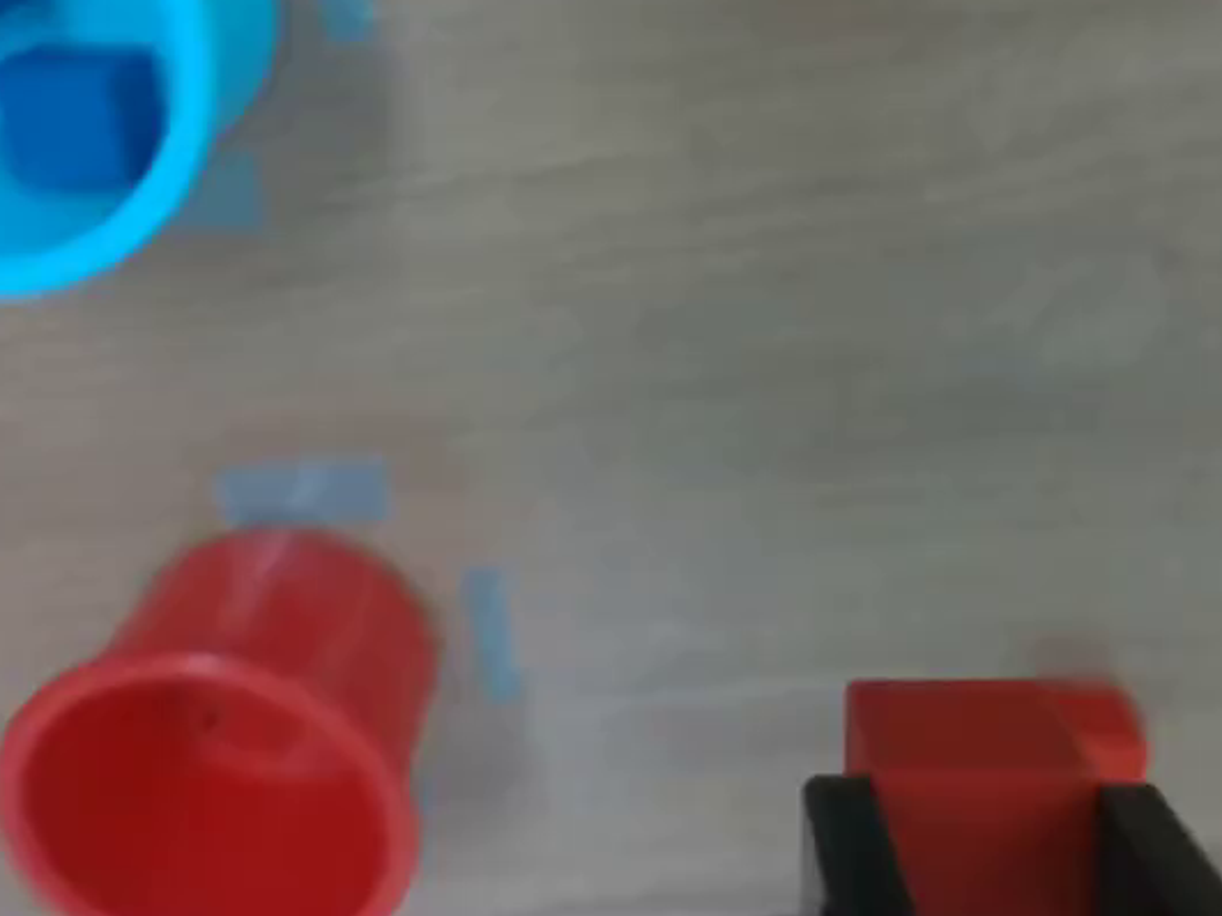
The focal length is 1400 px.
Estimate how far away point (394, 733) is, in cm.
33.0
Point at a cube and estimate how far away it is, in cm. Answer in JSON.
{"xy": [83, 118], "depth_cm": 29.5}
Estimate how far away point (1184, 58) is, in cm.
31.9
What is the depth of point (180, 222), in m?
0.338
